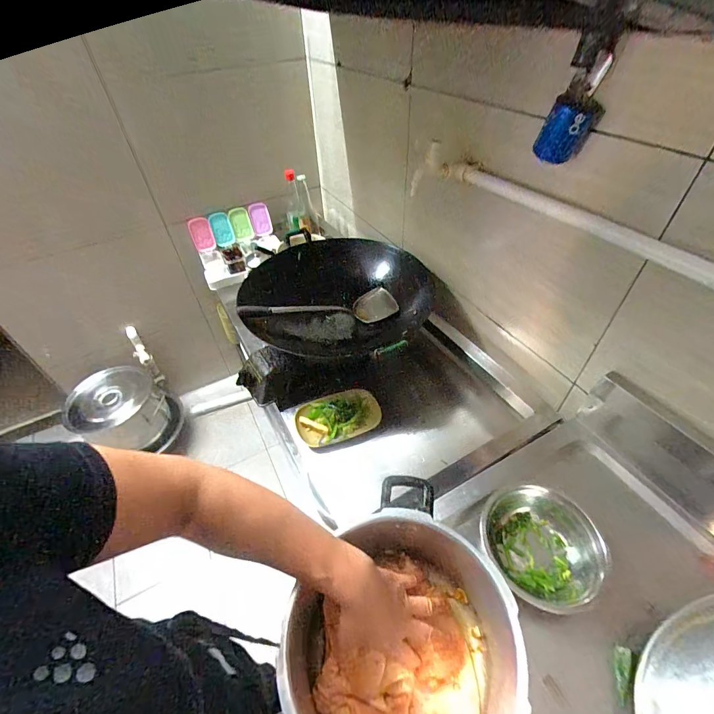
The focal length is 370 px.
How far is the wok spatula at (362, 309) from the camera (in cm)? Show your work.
Edge pixels: (240, 316), (392, 295)
Real size ≈ 37.9 cm
Size in the image = √((392 - 240)² + (316 - 295)²) = 153 px
Depth = focal length · real size / size in the image = 370 · 37.9 / 153 = 91.7 cm
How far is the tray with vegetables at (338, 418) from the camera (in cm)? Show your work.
Edge pixels: (297, 431), (379, 404)
Real size ≈ 20.5 cm
Size in the image = √((379 - 297)² + (431 - 404)²) = 86 px
Depth = focal length · real size / size in the image = 370 · 20.5 / 86 = 88.2 cm
